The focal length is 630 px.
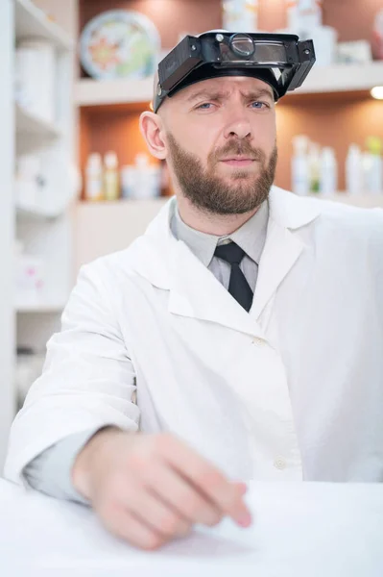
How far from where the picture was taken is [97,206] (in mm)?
3553

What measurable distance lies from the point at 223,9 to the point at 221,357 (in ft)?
9.20

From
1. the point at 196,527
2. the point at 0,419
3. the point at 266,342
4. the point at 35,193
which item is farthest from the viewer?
the point at 35,193

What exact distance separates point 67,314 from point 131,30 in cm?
269

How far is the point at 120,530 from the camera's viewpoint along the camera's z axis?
2.08ft

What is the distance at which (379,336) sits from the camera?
1393 mm

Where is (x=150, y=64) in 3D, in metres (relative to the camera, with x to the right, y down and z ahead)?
(-0.23, -1.26, 3.56)

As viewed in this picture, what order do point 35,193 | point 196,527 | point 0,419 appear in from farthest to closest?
point 35,193, point 0,419, point 196,527

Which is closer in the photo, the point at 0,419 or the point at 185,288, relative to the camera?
the point at 185,288

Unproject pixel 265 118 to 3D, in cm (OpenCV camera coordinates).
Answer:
(16, -36, 134)

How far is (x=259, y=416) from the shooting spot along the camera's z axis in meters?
1.27

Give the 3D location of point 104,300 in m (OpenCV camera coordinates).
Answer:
(-0.19, 0.03, 1.38)

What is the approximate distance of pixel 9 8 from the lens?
2.74m

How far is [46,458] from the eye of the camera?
89cm

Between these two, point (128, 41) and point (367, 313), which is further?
point (128, 41)

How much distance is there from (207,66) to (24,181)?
6.83 feet

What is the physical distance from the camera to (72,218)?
3545 millimetres

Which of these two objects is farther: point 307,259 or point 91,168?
point 91,168

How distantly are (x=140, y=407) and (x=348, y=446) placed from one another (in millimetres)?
450

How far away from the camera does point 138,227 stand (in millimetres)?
3498

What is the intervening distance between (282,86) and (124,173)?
2244 millimetres

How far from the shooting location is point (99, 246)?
11.7ft

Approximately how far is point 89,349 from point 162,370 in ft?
0.64
